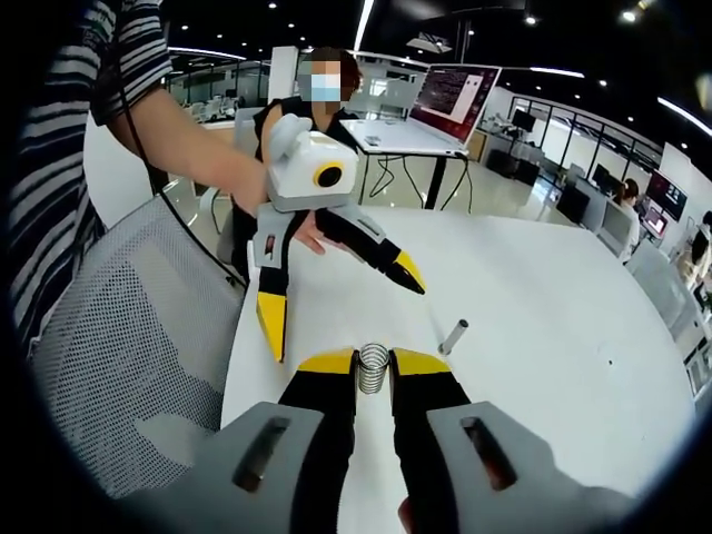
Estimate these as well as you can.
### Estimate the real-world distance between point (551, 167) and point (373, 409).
5.4m

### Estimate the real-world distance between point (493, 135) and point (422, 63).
2.1m

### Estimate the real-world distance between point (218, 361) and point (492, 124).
5.4m

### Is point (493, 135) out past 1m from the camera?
yes

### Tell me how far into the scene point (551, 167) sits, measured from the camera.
3.5m

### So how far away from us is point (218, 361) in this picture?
0.2m

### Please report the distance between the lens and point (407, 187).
2.4m

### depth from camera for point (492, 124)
3.8m

